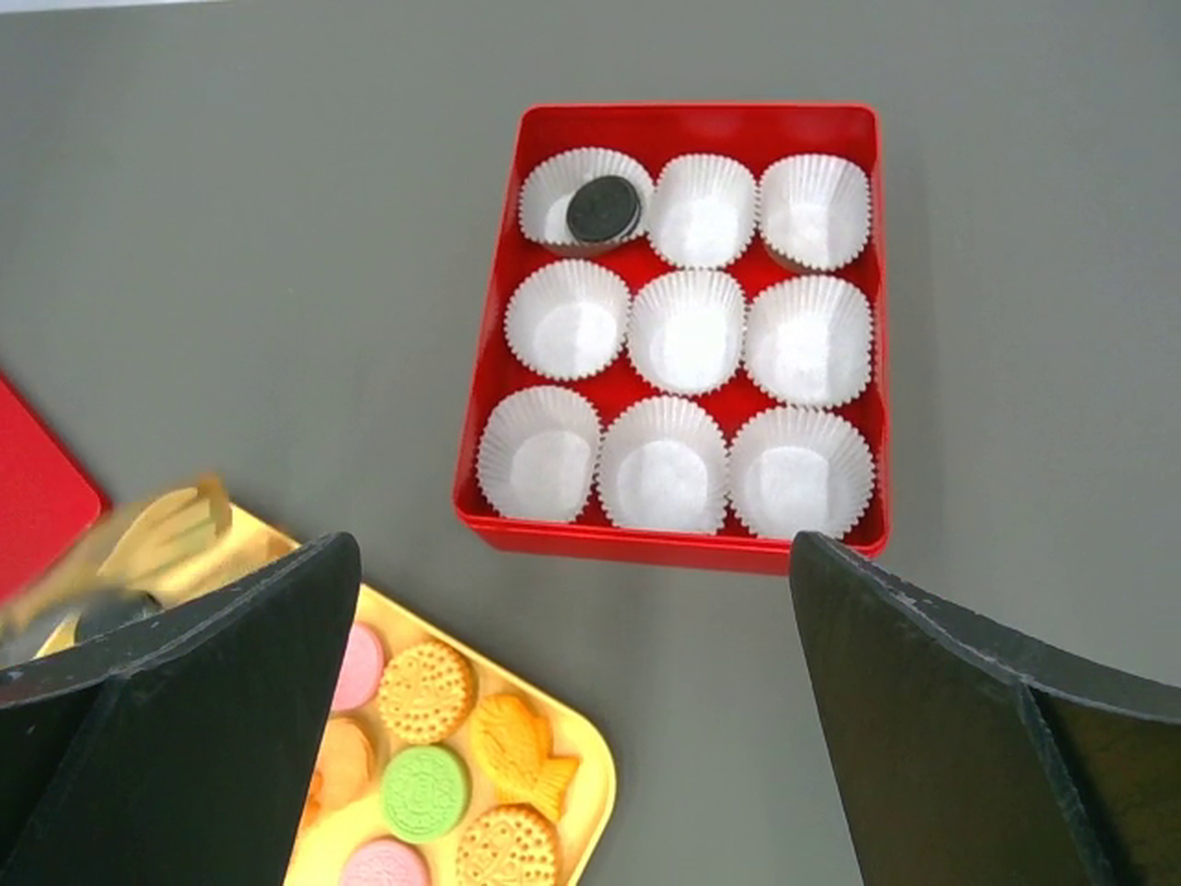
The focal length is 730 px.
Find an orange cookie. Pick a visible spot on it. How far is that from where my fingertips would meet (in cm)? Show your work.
Where the fingertips would meet: pixel (572, 547), depth ≈ 14.9 cm
Orange cookie: pixel (429, 683), depth ≈ 35.6 cm
Forward = object depth − fingertip depth = 35.6 − 14.9 = 20.7 cm
Right of the fingertips ≈ -7.6 cm
Down from the fingertips ≈ 9.6 cm
Distance = √(forward² + right² + down²) = √(20.7² + (-7.6)² + 9.6²) = 24.1 cm
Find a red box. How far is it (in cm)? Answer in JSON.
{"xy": [751, 133], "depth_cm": 42.2}
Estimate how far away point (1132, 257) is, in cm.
40.2
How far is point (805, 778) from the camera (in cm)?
33.4
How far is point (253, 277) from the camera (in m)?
0.472
